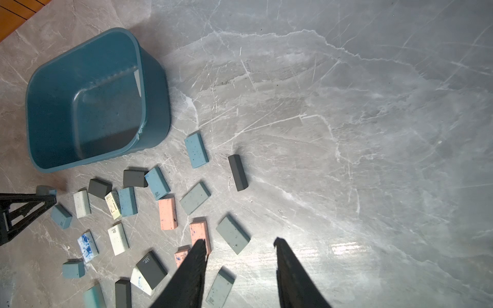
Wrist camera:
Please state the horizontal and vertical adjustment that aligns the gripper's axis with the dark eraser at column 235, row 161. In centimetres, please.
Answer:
left: 0.9 and down: 2.5
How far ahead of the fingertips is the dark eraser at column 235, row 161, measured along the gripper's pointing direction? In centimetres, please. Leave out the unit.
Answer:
13.5
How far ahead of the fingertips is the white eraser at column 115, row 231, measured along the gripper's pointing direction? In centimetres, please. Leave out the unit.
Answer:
14.4
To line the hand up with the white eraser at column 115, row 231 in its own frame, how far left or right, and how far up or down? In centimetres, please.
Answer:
left: 21.8 and down: 16.2
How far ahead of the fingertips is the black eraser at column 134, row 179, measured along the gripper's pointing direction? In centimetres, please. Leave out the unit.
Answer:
17.5
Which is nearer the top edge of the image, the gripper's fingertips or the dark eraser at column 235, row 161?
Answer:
the dark eraser at column 235, row 161
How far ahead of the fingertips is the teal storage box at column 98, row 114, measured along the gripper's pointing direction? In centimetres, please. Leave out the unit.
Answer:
25.5
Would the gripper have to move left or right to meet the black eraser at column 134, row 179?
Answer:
left
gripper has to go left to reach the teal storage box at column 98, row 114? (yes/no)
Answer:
yes
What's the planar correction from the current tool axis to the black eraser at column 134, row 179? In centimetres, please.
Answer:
left: 18.1 and down: 8.1
